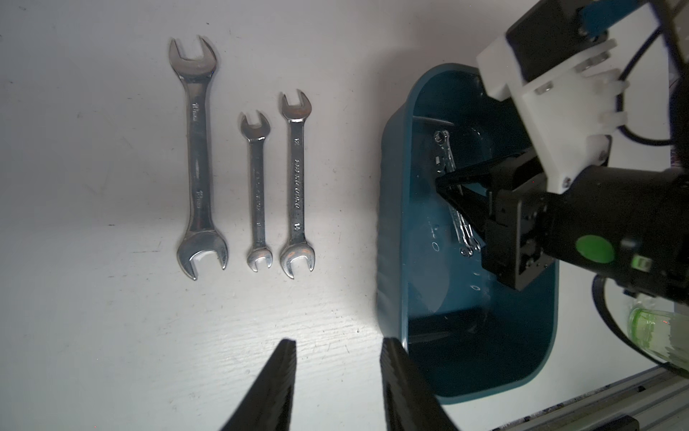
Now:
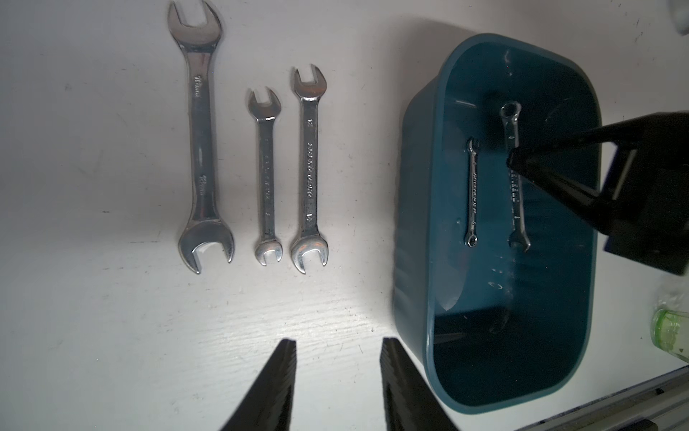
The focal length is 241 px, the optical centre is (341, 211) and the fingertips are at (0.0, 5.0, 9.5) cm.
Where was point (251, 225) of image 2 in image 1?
[244, 234]
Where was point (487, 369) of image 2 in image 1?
[466, 366]
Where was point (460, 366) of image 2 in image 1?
[442, 363]
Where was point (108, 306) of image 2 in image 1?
[111, 311]
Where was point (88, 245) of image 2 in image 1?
[94, 255]
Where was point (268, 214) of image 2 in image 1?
[259, 224]
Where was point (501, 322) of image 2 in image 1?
[480, 322]
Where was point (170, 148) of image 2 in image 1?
[170, 167]
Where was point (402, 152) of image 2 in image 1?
[381, 166]
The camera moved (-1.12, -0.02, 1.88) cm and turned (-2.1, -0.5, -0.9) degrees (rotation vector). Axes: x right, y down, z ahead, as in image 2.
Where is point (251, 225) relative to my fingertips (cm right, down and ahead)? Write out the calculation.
Match in image 1: (244, 234)
Lens distortion: small
With the camera's turn undone = (244, 234) rotated by (2.1, 0.5, 0.9) degrees = (246, 224)
Disparity in x = 246 - 251 = -5 px, too small to triangulate
Estimated depth ~ 18.1 cm
Right of the camera = (x - centre x) * depth / focal length = (251 - 341) * 18.1 / 241 = -6.8 cm
Down from the camera = (y - centre y) * depth / focal length = (225 - 211) * 18.1 / 241 = 1.1 cm
Offset = (right, down, depth) - fingertips = (-6.8, 1.1, 18.1) - (0.0, 5.0, 9.5) = (-6.8, -3.9, 8.6) cm
Between the fingers? no
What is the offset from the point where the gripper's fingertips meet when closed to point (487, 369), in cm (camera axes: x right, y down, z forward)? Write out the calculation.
Match in image 1: (466, 366)
Lens distortion: small
With the camera's turn undone = (466, 366) rotated by (2.1, 0.5, 0.9) degrees = (463, 356)
Disparity in x = 463 - 487 = -24 px
Pixels from centre = 463 - 341 = 122 px
Depth = (focal length * move right - pixels from centre * move ahead) / disparity = (241 * (-1.12) - 122 * 1.88) / (-24) = (-269.92 - 229.36) / (-24) = -499.28 / (-24) = 20.8 cm
Right of the camera ~ 12.6 cm
Down from the camera ~ 12.8 cm
Offset = (right, down, depth) - fingertips = (12.6, 12.8, 20.8) - (0.0, 5.0, 9.5) = (12.6, 7.8, 11.3) cm
Between the fingers? no
